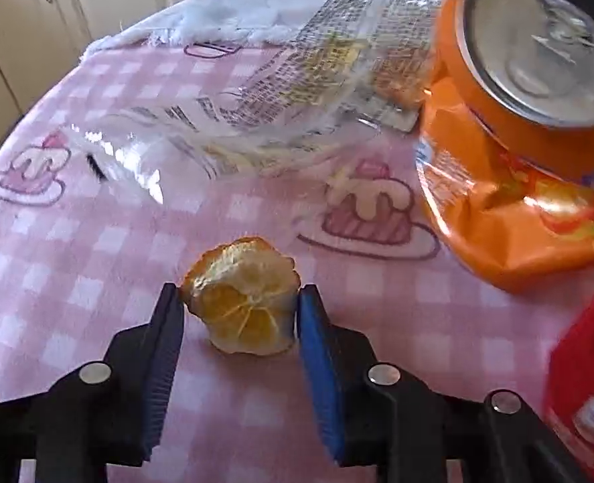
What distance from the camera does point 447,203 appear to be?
0.458 feet

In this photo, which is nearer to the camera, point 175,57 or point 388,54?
point 388,54

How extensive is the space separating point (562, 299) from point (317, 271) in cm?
9.5

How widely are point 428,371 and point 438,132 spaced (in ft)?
0.263

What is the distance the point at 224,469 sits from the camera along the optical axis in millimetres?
103

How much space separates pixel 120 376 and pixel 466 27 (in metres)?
0.107

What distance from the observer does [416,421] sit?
70mm

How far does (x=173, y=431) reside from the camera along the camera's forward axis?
0.109m

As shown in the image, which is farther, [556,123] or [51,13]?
[51,13]

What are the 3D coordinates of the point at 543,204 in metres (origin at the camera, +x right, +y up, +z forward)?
(0.078, 0.009, 0.113)

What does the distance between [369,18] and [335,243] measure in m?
0.130

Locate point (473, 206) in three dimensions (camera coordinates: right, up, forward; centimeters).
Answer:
(6.0, 1.0, 13.2)

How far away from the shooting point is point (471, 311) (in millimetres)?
131

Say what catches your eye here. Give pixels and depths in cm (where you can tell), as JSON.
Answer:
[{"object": "crushed orange can", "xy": [546, 102], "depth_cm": 7.2}, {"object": "clear printed plastic bag", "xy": [271, 116]}]

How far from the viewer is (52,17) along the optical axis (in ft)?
2.718

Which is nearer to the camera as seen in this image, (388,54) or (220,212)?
(220,212)

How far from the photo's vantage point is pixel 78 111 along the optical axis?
197 mm

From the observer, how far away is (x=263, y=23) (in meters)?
0.243
